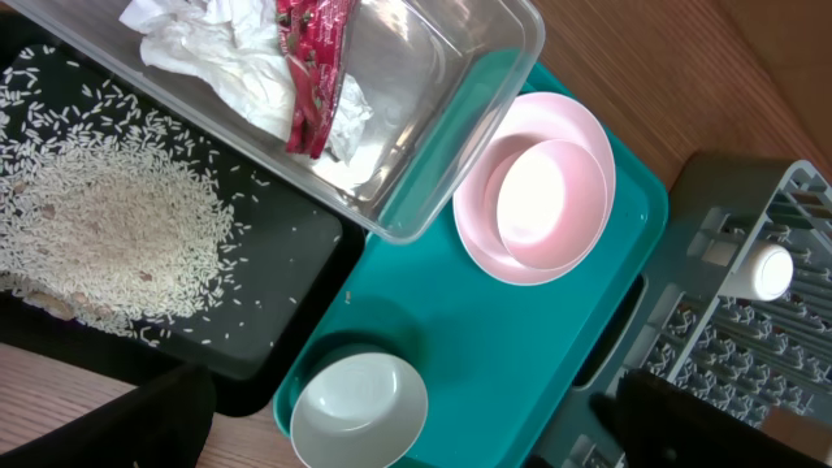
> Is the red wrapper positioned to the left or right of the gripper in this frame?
left
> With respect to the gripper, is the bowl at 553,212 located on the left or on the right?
right
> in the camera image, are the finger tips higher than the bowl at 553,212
no
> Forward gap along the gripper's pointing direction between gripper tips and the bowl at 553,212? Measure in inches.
13.1
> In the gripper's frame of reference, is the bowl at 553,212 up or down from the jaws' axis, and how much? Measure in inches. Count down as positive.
3.9
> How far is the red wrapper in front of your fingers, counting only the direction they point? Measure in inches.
9.8
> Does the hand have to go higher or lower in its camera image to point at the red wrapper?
up
